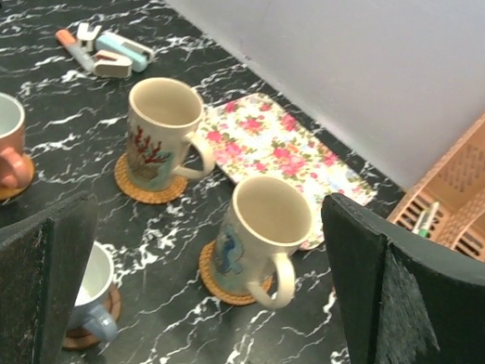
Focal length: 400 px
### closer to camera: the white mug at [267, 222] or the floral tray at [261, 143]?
The white mug is closer.

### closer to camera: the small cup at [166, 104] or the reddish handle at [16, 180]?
The reddish handle is closer.

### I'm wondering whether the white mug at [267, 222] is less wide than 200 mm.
yes

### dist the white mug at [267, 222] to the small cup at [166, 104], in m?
It's about 0.204 m.

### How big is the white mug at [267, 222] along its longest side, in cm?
I'd put the white mug at [267, 222] at 13.6 cm.

